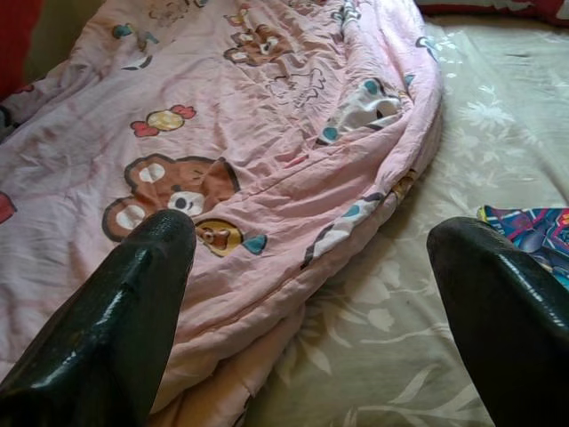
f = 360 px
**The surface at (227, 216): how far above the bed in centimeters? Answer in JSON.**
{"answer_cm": 4.6}

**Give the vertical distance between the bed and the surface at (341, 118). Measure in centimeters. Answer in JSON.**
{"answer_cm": 3.5}

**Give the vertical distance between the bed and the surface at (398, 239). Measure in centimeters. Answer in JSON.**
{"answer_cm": 0.0}

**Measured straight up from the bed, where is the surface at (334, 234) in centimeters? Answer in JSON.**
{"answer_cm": 6.1}

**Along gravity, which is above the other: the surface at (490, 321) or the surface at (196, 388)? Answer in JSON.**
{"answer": "surface at (490, 321)"}

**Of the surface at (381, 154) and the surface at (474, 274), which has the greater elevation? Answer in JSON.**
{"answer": "surface at (474, 274)"}

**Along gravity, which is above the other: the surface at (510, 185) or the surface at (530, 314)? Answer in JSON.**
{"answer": "surface at (530, 314)"}

